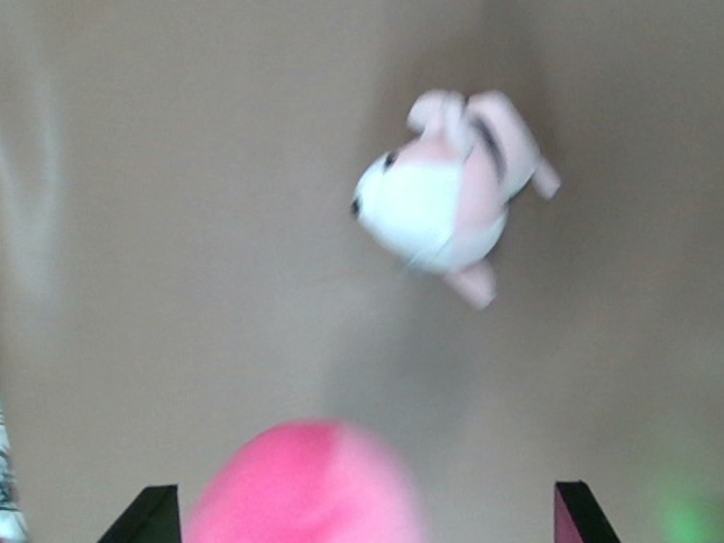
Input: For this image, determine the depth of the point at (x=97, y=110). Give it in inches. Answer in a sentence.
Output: Measured from the camera, the point at (x=97, y=110) is 24.6 in away.
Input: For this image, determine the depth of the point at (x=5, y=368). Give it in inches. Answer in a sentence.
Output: Measured from the camera, the point at (x=5, y=368) is 33.0 in away.
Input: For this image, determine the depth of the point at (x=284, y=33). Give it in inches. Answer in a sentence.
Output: Measured from the camera, the point at (x=284, y=33) is 22.0 in away.
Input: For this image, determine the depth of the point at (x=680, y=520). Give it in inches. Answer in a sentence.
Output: Measured from the camera, the point at (x=680, y=520) is 31.2 in away.
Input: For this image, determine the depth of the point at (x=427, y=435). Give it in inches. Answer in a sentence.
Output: Measured from the camera, the point at (x=427, y=435) is 30.8 in away.
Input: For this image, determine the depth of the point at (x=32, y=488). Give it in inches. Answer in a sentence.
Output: Measured from the camera, the point at (x=32, y=488) is 37.9 in away.
